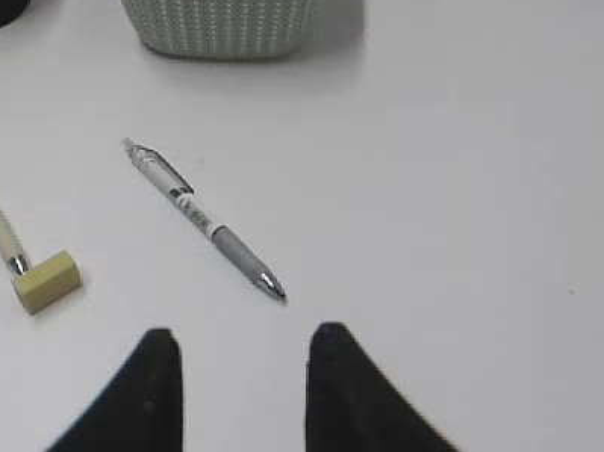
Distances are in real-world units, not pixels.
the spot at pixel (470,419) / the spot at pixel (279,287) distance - 0.114 m
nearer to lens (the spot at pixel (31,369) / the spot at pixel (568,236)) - The spot at pixel (31,369)
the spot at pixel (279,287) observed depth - 0.392 m
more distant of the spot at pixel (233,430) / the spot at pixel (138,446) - The spot at pixel (233,430)
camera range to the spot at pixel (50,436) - 0.339 m
